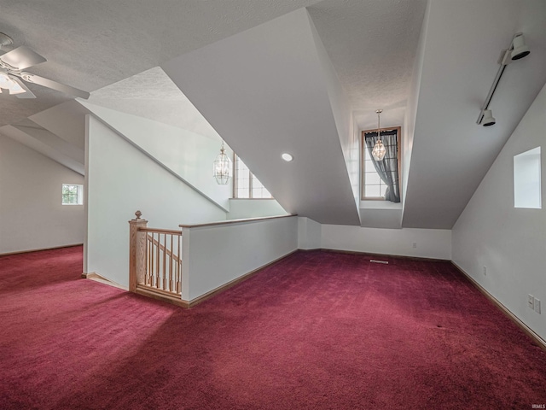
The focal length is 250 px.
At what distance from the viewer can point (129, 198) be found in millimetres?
4801

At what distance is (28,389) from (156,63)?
296 cm

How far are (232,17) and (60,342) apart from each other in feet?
10.5

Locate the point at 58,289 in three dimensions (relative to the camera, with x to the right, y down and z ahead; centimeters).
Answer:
(-311, 123, 358)

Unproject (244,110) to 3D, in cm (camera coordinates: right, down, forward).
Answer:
(-38, -126, 330)

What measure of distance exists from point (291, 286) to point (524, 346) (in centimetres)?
254

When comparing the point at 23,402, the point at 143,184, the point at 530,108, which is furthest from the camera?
the point at 143,184

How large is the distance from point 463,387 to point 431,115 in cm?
253

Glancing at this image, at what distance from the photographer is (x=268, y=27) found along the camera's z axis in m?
2.33

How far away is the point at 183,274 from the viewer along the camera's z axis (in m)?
3.01

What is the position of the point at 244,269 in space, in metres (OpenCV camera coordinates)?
(-0.48, 1.07, 4.11)

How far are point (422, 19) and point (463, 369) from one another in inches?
119

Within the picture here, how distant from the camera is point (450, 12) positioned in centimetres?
189

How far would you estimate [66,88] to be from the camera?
236 cm

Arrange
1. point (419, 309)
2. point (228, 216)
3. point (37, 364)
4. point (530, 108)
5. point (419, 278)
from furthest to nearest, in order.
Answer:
point (228, 216), point (419, 278), point (419, 309), point (530, 108), point (37, 364)

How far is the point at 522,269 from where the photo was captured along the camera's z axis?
252 cm

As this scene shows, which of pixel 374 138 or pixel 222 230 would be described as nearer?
pixel 222 230

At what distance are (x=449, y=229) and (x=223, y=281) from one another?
4.82 metres

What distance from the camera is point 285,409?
1532mm

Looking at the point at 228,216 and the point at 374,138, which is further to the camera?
the point at 228,216

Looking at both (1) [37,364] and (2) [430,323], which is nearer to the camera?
(1) [37,364]

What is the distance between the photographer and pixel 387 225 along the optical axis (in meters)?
5.75

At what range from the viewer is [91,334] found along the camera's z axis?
7.83 feet
